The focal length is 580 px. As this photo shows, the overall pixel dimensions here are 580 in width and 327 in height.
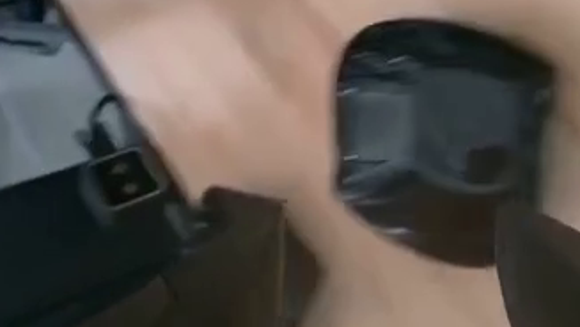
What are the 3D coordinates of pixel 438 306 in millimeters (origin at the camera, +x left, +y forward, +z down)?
(-63, 242, 60)

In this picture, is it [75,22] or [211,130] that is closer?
[211,130]

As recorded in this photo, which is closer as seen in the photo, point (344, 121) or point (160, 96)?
point (344, 121)

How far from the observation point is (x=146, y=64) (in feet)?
1.320

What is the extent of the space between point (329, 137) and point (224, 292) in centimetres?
19.8

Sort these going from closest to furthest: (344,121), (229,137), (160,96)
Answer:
(344,121) → (229,137) → (160,96)

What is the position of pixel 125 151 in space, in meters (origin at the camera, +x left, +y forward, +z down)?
(0.116, 0.419, -0.009)

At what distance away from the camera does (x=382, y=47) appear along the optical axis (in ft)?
0.604

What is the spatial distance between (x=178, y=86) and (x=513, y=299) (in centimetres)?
30.6

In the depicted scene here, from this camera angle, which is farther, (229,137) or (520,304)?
(229,137)

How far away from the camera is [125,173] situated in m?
0.409

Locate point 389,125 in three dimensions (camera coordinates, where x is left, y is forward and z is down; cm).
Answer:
(-3.3, 18.8, -1.3)

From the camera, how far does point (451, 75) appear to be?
0.165 metres

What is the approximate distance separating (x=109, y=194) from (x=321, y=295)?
16.8cm

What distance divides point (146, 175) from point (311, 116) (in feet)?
0.593

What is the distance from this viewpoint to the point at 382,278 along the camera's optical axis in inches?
10.51

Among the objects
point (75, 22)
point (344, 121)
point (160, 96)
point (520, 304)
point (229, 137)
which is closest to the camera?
point (520, 304)

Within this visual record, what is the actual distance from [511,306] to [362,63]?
113 mm

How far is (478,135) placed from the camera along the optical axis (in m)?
0.162

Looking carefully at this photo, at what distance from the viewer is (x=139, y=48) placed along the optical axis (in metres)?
0.406

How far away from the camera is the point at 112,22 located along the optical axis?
0.428m

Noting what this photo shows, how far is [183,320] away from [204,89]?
0.291 metres

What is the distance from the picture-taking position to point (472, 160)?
0.548 feet
